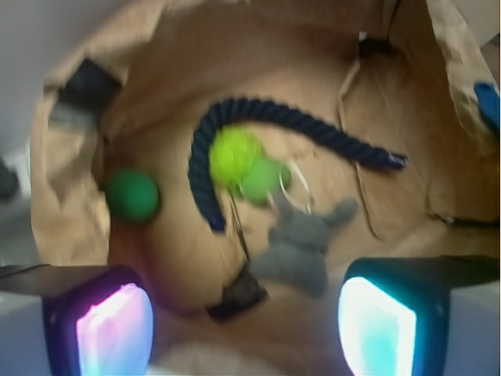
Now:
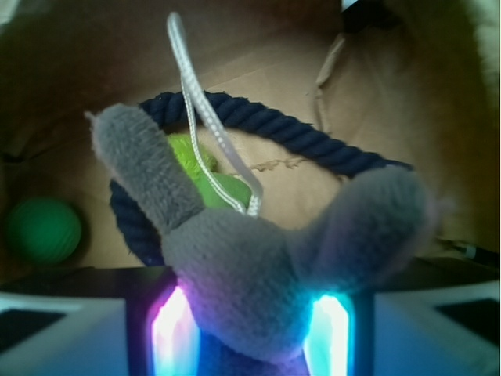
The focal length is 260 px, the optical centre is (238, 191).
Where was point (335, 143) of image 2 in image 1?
[351, 138]
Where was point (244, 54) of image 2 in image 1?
[284, 70]
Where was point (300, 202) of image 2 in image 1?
[323, 182]
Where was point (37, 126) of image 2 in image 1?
[125, 115]
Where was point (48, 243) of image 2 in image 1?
[138, 202]
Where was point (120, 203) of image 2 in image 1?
[197, 174]
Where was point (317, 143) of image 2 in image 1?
[338, 138]
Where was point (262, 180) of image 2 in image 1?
[296, 165]
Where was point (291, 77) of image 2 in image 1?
[319, 88]
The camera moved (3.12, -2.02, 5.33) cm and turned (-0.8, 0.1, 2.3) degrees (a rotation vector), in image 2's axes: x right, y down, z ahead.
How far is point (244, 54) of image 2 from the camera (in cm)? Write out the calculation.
In image 1: (284, 70)
Lens distortion: small
Corrected for the turn = (284, 70) rotated by (0.8, -0.1, -2.3) degrees = (279, 64)
Parallax in x = 279 − 244 = 35 px
Pixels from centre = 279 − 238 = 41 px
Depth = (focal length × move right − pixels from centre × move ahead) / parallax = (260 × 3.12 − 41 × 5.33) / 35 = (811.2 − 218.53) / 35 = 592.67 / 35 = 16.9 cm
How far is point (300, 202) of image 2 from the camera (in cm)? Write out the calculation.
In image 1: (323, 182)
Lens distortion: small
Corrected for the turn = (323, 182) rotated by (0.8, -0.1, -2.3) degrees = (322, 175)
Parallax in y = 175 − 202 = -27 px
Pixels from centre = 175 − 191 = -16 px
Depth = (focal length × move down − pixels from centre × move ahead) / parallax = (260 × (-2.02) − (-16) × 5.33) / (-27) = (-525.2 − (-85.28)) / (-27) = -439.92 / (-27) = 16.3 cm
